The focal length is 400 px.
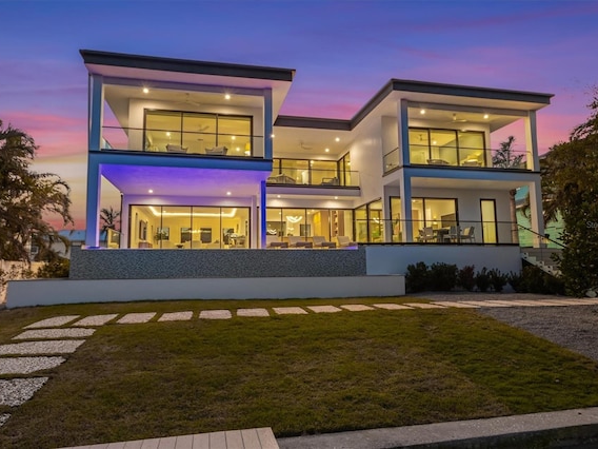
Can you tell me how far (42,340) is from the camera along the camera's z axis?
6660mm

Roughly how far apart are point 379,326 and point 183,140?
1043 cm

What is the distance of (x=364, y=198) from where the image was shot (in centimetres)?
2070

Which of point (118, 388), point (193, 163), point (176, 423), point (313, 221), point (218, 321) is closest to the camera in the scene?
point (176, 423)

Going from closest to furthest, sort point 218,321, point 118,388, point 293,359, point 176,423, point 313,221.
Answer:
point 176,423, point 118,388, point 293,359, point 218,321, point 313,221

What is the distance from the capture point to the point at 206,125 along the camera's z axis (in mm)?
16379

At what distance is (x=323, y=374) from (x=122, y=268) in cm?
931

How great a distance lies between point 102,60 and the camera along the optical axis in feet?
42.7

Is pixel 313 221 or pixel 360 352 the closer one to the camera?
pixel 360 352

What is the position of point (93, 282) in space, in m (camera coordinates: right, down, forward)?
(-5.81, 1.65, 11.11)

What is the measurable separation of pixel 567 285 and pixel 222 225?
604 inches

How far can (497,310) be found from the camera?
29.5 feet

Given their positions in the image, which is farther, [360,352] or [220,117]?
[220,117]

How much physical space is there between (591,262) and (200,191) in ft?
49.4

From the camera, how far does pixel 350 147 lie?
74.3 feet

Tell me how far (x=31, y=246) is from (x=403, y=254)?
15.4 m

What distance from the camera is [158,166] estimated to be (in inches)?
544

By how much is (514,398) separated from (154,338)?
5.21 m

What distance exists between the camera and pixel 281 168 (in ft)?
74.5

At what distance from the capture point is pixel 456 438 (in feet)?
12.5

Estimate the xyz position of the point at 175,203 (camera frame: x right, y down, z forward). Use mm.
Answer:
(-5831, -968, 18649)

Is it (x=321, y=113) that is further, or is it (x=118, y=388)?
(x=321, y=113)

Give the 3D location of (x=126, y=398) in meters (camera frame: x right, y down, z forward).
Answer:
(-1.90, 1.93, 4.36)
